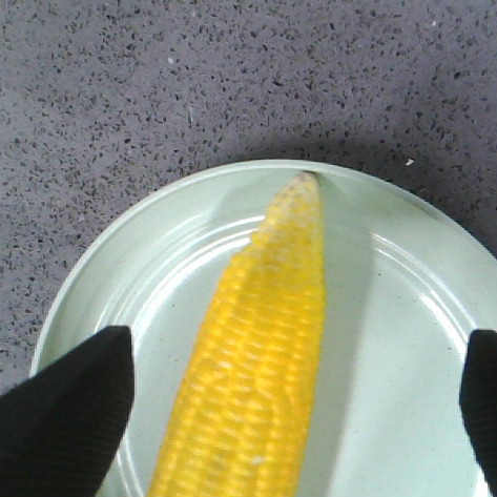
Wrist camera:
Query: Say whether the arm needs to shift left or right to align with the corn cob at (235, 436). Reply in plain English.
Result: The lateral correction needed for the corn cob at (235, 436) is to the left.
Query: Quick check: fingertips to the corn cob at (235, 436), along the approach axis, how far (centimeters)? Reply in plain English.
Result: In the pointing direction, the distance still to close between the jaws and the corn cob at (235, 436) is 2.3 centimeters.
